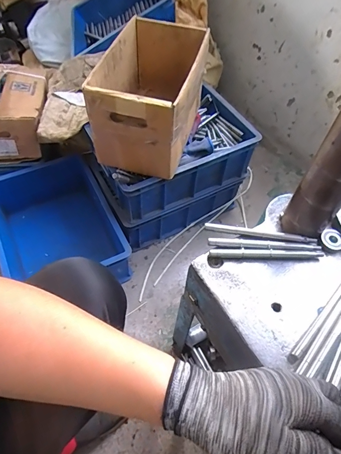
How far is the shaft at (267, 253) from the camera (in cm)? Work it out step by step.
Edges: (209, 253), (324, 253)
Physical span ≈ 16.7 cm
Span in pixels = 324 − 209 = 115 px
Focal length ≈ 330 px
Distance = focal length × physical span / span in pixels = 330 × 16.7 / 115 = 47.9 cm
